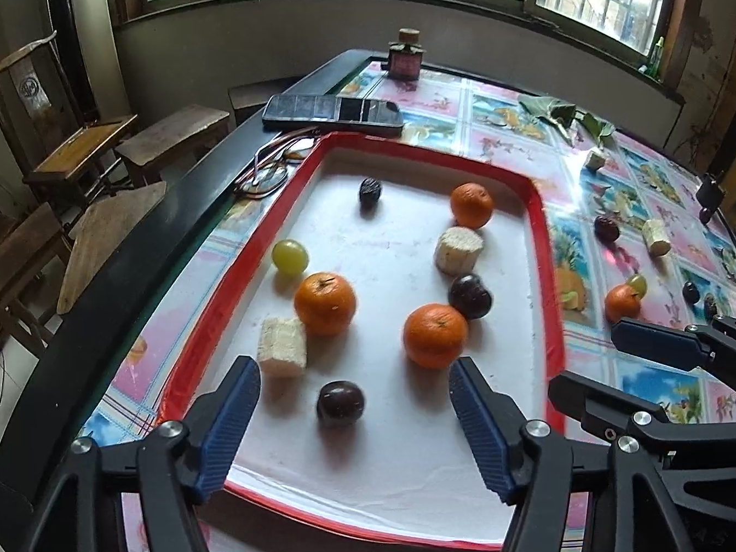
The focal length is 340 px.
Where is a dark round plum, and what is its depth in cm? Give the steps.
Location: (341, 400)
Endpoints: (316, 403), (364, 403)
Size in pixels = 364 − 316 = 48 px
Actual size ≈ 2.3 cm
Distance from the camera = focal length × actual size / size in pixels = 340 × 2.3 / 48 = 16.3 cm
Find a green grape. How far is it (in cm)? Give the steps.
Location: (289, 254)
Endpoints: (278, 269), (302, 245)
Size in pixels = √((302 − 278)² + (269 − 245)²) = 34 px
Actual size ≈ 2.2 cm
Distance from the camera = focal length × actual size / size in pixels = 340 × 2.2 / 34 = 22.0 cm
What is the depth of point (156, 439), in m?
0.066
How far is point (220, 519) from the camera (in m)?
0.127
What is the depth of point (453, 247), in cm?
22.0
